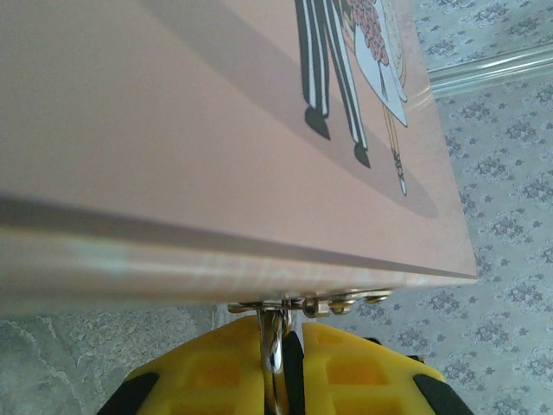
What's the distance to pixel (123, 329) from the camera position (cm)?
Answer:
roughly 15.5cm
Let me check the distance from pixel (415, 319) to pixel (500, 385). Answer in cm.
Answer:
roughly 16.2cm
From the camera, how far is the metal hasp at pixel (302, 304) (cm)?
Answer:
roughly 7.6cm
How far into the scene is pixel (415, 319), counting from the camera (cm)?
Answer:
roughly 61.1cm
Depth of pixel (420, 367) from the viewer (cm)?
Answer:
roughly 6.3cm
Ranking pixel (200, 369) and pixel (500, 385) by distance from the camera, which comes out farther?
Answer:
pixel (500, 385)
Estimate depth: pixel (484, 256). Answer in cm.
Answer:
roughly 60.2cm
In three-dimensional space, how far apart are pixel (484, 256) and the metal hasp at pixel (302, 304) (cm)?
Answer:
roughly 64.0cm
